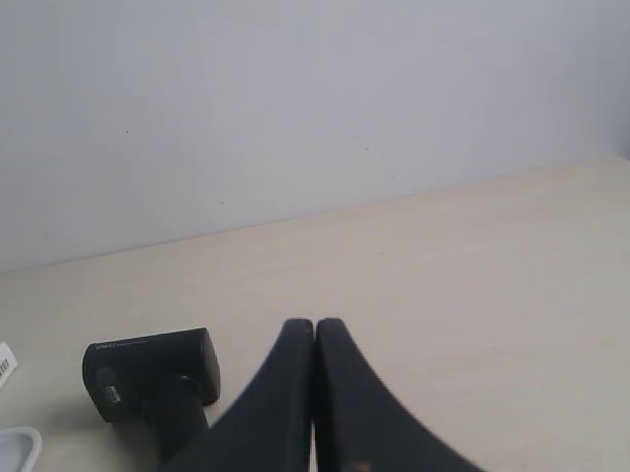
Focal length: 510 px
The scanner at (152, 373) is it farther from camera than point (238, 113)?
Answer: No
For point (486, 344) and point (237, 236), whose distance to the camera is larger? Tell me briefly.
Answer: Point (237, 236) is the farther one.
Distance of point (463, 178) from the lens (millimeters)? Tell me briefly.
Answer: Maybe 740 mm.
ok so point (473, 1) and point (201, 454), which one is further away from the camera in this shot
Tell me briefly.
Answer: It would be point (473, 1).
